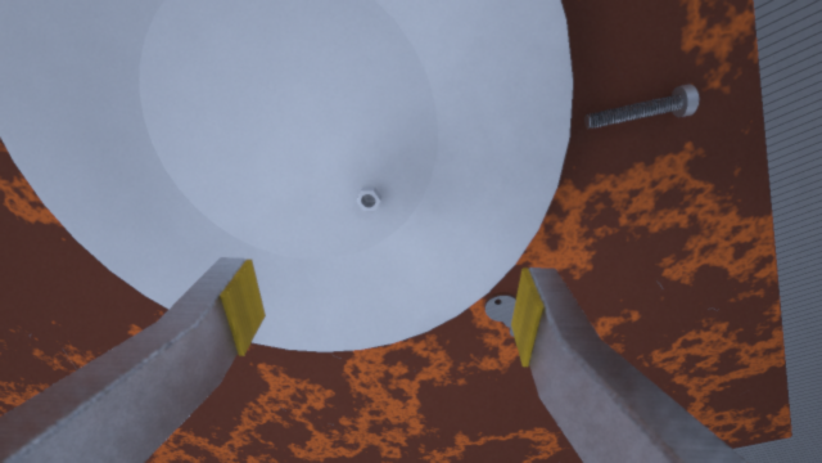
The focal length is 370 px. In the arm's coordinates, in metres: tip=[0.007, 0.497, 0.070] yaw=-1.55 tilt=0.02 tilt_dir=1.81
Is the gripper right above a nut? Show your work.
Nut: pixel (364, 202)
Where the gripper would land: (401, 209)
Error right in the image ≈ -0.017 m
Error up in the image ≈ 0.004 m
Image right, in the arm's axes = (cos(yaw), sin(yaw)) = (cos(-1.55), sin(-1.55)) = (0.021, -1.000)
Image up, in the arm's axes = (-sin(yaw), cos(yaw)) = (1.000, 0.021)
Move = error right × image right + error up × image up = -0.017 × (0.021, -1.000) + 0.004 × (1.000, 0.021) = (0.004, 0.017) m
Goal = tip + move = (0.007, 0.497) + (0.004, 0.017) = (0.011, 0.514) m
Distance to move = √(0.004² + 0.017²) = 0.017 m
Lined up (within 0.02 m)? 0.017 < 0.02, so yes
